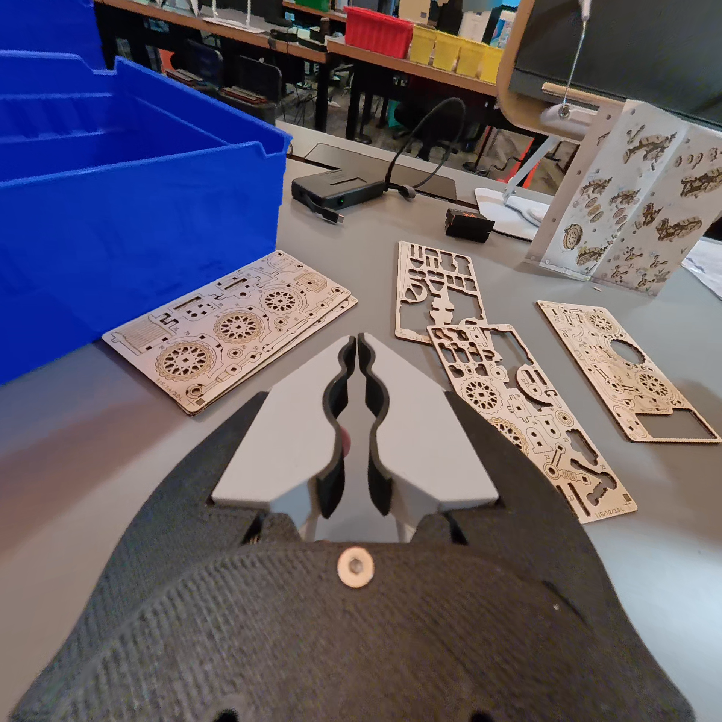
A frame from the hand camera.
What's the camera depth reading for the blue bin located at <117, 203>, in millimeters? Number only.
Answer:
160
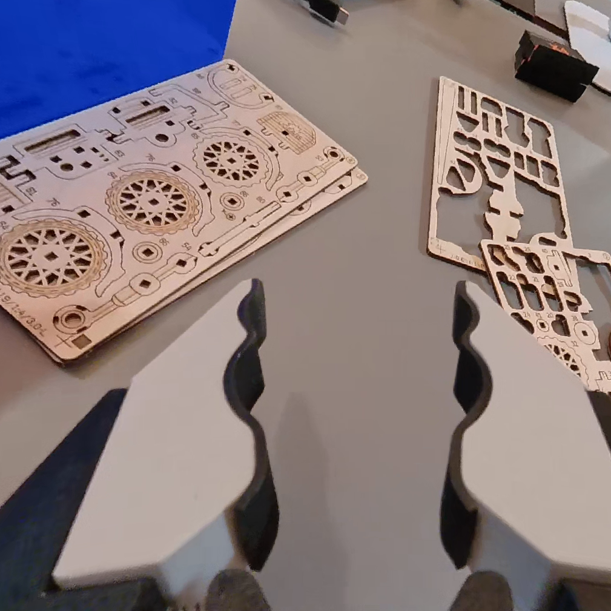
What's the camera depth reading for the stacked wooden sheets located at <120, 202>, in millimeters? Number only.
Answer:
202
